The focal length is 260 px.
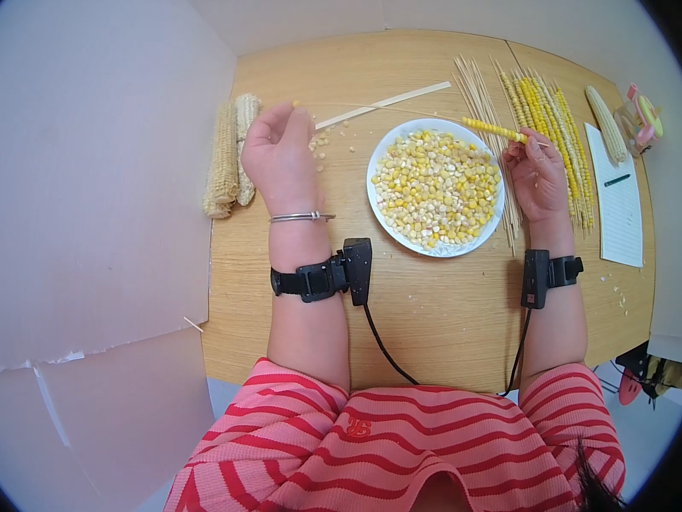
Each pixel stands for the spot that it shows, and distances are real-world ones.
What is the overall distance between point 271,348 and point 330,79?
1.351 ft

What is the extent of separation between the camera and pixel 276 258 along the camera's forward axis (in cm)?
25.1

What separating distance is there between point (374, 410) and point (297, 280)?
0.162 metres

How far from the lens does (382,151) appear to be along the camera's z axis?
0.317 metres

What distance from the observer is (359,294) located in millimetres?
283

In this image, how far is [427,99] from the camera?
33.9 cm

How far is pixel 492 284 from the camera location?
31.3 cm

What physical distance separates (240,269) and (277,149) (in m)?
0.214

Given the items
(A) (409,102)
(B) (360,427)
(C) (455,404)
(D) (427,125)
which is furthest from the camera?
(A) (409,102)

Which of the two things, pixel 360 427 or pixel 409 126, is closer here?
pixel 360 427

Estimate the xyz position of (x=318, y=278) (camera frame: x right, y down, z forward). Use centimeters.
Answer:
(-2.1, 2.1, 25.2)

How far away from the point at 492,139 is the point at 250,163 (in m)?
0.338

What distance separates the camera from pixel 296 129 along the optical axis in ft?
0.725

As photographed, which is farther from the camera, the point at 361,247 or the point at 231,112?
the point at 231,112

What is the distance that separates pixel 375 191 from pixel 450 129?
0.463ft

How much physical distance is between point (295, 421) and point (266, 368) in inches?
3.23

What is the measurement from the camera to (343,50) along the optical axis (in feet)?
1.199

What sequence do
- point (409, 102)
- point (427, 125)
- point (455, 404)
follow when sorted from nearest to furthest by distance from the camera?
point (455, 404), point (427, 125), point (409, 102)

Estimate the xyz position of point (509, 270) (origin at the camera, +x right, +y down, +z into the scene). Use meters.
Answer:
(0.235, 0.021, 0.309)

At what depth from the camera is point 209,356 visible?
14.74 inches

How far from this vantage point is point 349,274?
27.4cm

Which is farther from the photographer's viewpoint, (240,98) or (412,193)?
(240,98)

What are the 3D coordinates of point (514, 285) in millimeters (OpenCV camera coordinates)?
(244, 43, 307)
